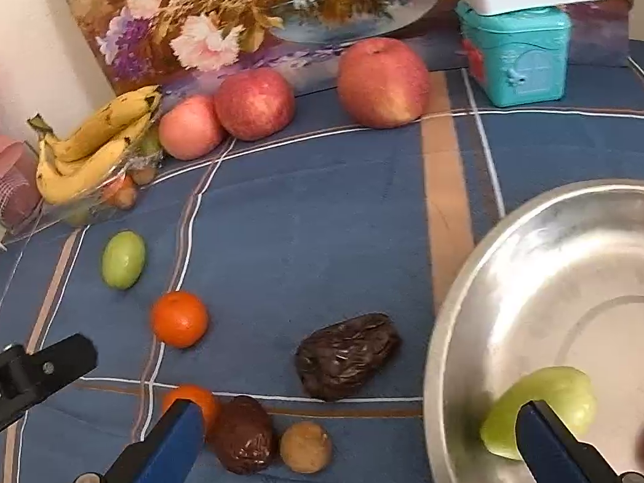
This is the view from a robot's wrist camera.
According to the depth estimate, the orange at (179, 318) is 22 centimeters from the camera.
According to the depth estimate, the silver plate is 18 centimeters from the camera.
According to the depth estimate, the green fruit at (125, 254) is 27 centimeters from the camera.
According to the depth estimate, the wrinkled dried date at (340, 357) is 18 centimeters from the camera.
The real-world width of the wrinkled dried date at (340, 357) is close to 3 centimeters.
